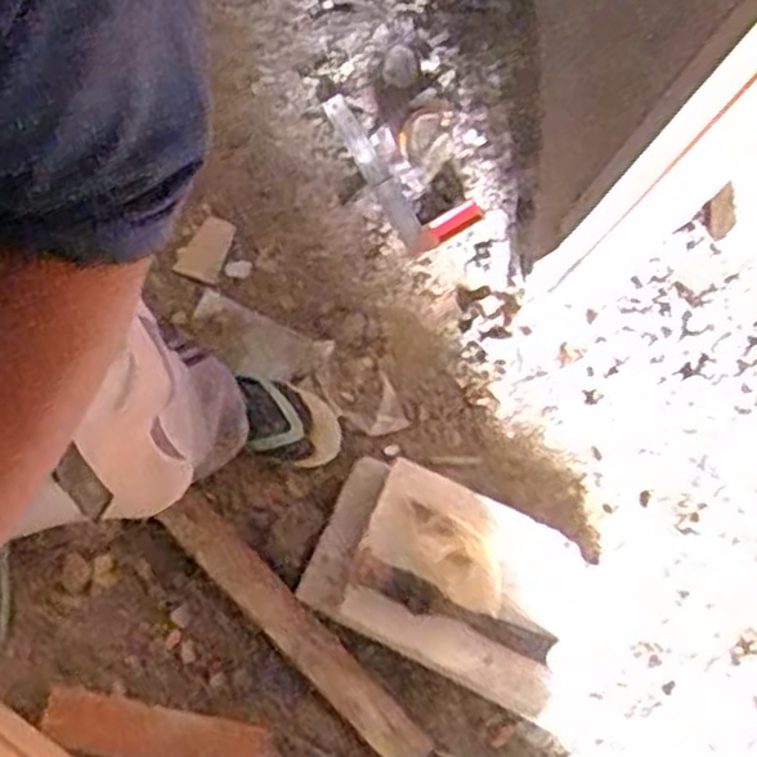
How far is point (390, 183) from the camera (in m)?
1.498
